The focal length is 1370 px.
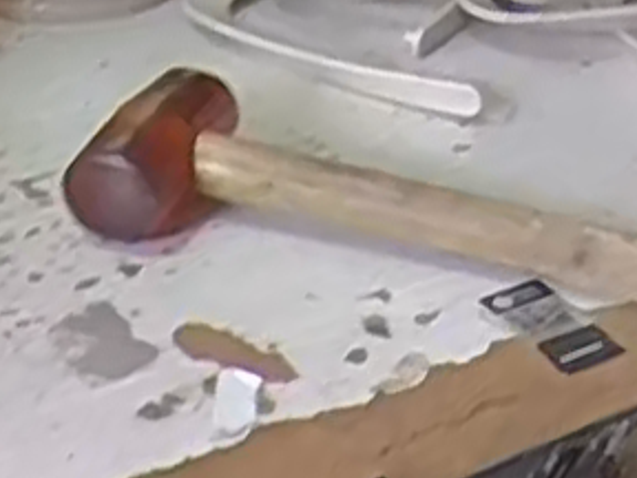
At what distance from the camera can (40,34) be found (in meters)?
0.785

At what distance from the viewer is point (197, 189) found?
23.58 inches

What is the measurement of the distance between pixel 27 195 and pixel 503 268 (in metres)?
0.216

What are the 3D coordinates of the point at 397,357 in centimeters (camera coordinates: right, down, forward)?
(3.0, 4.5, 52.6)

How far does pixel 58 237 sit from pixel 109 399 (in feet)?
0.372

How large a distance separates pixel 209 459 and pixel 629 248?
193 mm

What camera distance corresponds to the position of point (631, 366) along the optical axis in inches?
21.00

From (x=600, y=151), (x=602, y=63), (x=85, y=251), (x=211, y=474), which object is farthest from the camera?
(x=602, y=63)

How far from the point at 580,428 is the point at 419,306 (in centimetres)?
8.6

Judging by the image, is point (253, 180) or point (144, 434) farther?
point (253, 180)

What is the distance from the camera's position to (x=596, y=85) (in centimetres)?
74.5

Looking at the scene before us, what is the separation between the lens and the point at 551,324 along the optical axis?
0.547 meters

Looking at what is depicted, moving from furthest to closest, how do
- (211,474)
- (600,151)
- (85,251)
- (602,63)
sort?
(602,63) → (600,151) → (85,251) → (211,474)

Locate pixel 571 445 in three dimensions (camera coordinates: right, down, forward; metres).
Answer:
(0.095, 0.078, 0.512)

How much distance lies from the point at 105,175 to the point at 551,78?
0.289 m

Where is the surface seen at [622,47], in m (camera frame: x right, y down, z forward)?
(0.174, -0.109, 0.775)

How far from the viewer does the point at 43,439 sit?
0.479m

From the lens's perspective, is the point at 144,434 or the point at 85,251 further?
the point at 85,251

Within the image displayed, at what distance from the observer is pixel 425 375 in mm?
518

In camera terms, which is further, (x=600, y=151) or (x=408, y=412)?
(x=600, y=151)

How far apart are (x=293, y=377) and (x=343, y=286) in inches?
2.71

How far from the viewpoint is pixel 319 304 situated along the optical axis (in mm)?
557

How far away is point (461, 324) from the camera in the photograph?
54.8 cm
